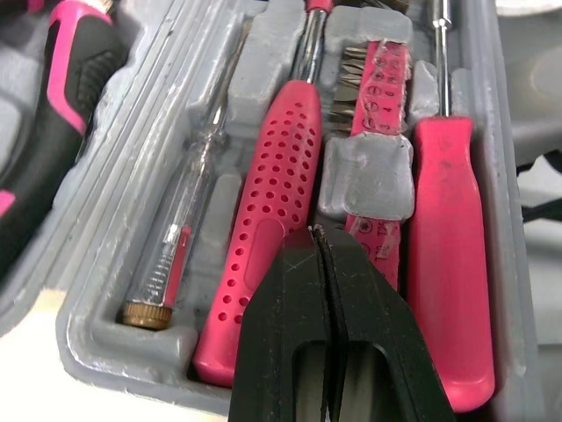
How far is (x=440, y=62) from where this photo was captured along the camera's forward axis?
0.455 feet

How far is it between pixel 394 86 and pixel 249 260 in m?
0.083

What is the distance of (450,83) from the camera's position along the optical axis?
13.2cm

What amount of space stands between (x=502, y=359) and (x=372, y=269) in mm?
49

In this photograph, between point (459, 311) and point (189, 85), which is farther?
point (189, 85)

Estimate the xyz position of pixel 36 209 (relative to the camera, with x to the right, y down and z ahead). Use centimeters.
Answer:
(-6.9, 0.0, 9.7)

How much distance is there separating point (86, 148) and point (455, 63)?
0.143 m

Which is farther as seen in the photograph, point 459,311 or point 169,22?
point 169,22

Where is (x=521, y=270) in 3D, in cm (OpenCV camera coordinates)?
(6.8, 1.8, 9.6)

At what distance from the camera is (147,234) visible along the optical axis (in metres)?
0.100

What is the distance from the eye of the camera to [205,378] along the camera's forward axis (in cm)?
8.5

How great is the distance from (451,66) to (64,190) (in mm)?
149

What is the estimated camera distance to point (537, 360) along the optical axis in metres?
0.086

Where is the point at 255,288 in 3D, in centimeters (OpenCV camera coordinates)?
(-0.7, 2.1, 9.2)

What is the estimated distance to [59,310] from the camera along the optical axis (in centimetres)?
8.5

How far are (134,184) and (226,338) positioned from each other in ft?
0.170

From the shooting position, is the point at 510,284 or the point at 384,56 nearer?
the point at 510,284

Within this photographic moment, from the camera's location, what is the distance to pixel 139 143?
0.353 feet

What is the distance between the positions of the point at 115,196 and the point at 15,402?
5.5cm

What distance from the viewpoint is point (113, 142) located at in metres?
0.108

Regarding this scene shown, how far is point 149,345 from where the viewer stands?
0.083 m
